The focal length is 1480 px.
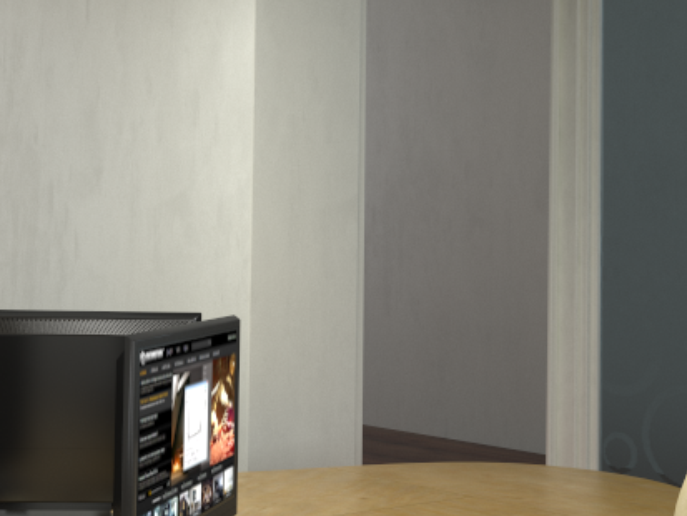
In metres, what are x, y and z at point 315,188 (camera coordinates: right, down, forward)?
(-0.11, -0.26, 5.61)

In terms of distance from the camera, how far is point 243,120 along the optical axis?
542 centimetres

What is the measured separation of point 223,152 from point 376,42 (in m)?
6.26

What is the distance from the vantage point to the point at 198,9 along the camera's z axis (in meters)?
5.63

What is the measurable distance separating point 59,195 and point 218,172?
112 centimetres

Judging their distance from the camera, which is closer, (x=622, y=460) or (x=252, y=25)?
(x=252, y=25)

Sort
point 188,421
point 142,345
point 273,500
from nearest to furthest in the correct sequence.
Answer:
point 142,345, point 188,421, point 273,500

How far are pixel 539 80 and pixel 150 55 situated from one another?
505 centimetres

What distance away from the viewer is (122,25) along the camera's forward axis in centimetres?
600

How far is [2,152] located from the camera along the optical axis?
6706 millimetres

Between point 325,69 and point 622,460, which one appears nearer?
point 325,69

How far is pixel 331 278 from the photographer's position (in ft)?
18.6

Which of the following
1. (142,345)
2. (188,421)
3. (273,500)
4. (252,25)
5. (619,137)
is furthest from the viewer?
(619,137)

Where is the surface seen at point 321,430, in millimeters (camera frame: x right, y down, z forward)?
(-89, 648, 5661)

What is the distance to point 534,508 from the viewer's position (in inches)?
168

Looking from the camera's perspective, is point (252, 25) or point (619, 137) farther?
point (619, 137)

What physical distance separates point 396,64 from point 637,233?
5.28m

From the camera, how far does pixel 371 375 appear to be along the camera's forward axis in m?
11.6

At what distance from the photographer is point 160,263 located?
5.80 meters

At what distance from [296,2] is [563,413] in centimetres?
227

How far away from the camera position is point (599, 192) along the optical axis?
6.55m

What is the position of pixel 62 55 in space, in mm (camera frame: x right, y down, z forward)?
(-1231, -883, 6337)

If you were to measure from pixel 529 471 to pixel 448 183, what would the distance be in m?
6.25
